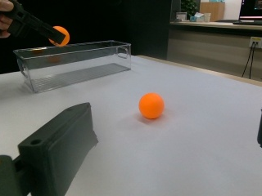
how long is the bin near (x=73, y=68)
Around 25.4 cm.
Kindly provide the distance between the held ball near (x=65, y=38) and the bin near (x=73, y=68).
Around 6.5 cm.
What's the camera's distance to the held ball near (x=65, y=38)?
Around 36.5 cm.
